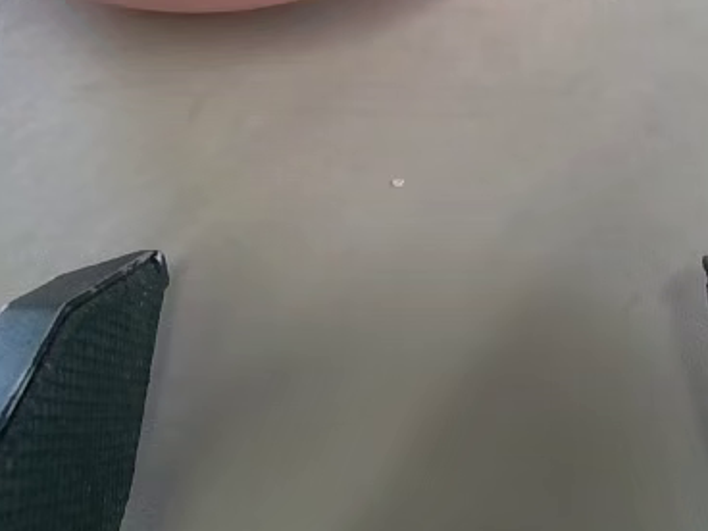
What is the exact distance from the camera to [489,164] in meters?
0.12

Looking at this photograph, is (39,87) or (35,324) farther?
(39,87)

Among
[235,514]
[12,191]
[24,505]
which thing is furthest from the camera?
[12,191]

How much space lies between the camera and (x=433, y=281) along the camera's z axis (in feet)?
0.35

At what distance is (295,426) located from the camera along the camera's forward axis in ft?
0.32

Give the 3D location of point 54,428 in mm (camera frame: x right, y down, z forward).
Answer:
(-27, 15, 70)

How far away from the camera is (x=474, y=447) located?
97 millimetres

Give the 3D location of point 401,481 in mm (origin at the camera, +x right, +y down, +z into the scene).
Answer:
(6, 26, 95)

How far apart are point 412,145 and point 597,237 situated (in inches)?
1.26

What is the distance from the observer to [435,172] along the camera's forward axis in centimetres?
11.9

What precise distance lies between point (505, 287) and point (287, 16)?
0.07 metres

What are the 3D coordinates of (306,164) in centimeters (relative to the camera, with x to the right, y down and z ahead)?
(-0.7, -1.6, 12.0)

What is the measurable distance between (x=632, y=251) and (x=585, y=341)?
0.70 inches

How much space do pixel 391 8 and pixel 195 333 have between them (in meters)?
0.07

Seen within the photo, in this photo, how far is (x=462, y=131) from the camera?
123 mm

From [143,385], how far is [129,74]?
2.40 inches

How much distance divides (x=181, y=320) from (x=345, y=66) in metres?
0.05

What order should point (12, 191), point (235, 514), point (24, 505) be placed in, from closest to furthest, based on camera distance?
point (24, 505) → point (235, 514) → point (12, 191)

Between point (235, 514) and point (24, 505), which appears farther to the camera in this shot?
point (235, 514)

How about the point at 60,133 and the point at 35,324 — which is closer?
the point at 35,324

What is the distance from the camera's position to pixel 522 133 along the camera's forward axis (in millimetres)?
123

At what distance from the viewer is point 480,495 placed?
0.09 m

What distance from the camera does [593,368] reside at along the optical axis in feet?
0.33
